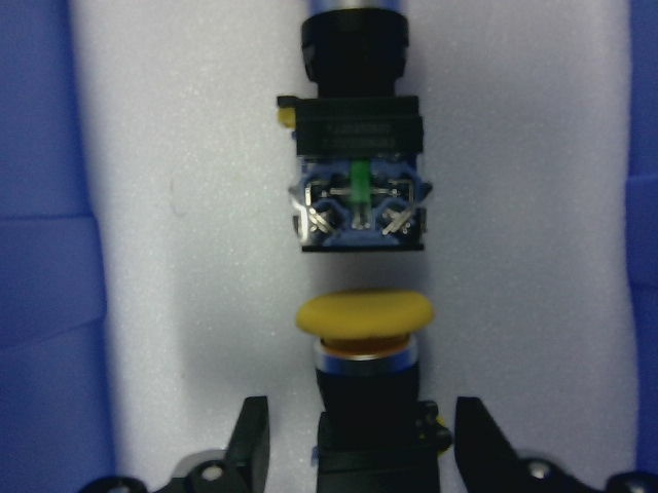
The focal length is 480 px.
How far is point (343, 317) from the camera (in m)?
0.128
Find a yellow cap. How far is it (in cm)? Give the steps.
Location: (360, 313)
Edges: (297, 314), (433, 314)
Apparent size = 433 - 297 = 136 px
True size ≈ 3.9 cm
Distance from the camera = focal length · true size / apparent size = 480 · 3.9 / 136 = 13.8 cm
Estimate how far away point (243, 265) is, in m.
0.153
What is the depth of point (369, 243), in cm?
12.3
